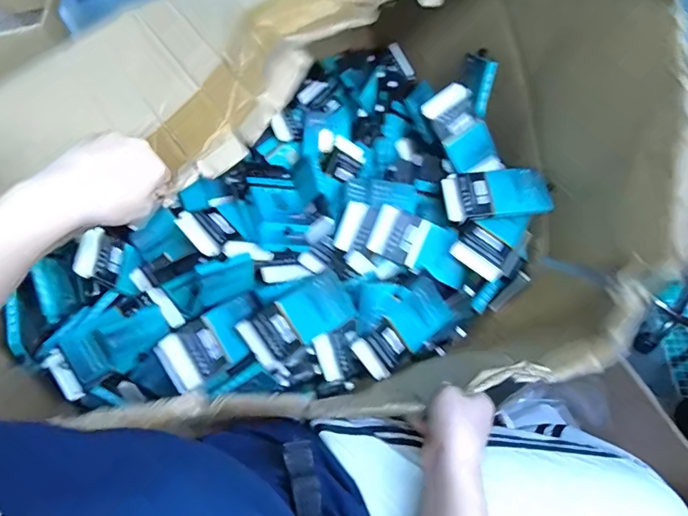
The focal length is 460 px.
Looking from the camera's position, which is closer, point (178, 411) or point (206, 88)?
point (178, 411)

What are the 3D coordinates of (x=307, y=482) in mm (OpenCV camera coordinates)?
(-29, 178, 366)

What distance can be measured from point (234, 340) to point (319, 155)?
32.8 centimetres

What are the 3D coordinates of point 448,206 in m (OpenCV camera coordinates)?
(0.159, -0.079, 0.698)

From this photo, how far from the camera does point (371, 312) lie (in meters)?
0.669

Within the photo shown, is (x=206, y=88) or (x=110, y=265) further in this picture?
(x=110, y=265)

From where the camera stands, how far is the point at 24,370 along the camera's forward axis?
65.5 cm

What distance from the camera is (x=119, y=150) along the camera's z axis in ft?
1.284

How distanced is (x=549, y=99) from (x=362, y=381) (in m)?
0.515

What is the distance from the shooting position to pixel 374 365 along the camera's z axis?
65.6 centimetres

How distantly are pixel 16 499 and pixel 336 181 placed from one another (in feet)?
2.027

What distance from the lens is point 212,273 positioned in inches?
25.03

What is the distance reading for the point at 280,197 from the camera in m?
0.722

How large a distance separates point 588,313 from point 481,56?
1.405 ft

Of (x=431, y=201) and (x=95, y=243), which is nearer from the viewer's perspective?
(x=95, y=243)

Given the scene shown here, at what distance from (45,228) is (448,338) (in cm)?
51.4

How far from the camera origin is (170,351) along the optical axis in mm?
596

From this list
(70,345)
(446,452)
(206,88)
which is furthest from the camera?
(70,345)

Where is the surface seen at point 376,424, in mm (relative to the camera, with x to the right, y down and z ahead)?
(33, 170, 471)

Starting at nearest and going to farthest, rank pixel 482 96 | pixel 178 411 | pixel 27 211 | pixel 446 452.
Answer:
pixel 27 211, pixel 446 452, pixel 178 411, pixel 482 96

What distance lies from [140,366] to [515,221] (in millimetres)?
588

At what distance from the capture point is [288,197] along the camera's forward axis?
726 millimetres

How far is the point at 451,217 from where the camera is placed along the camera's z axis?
0.693 m
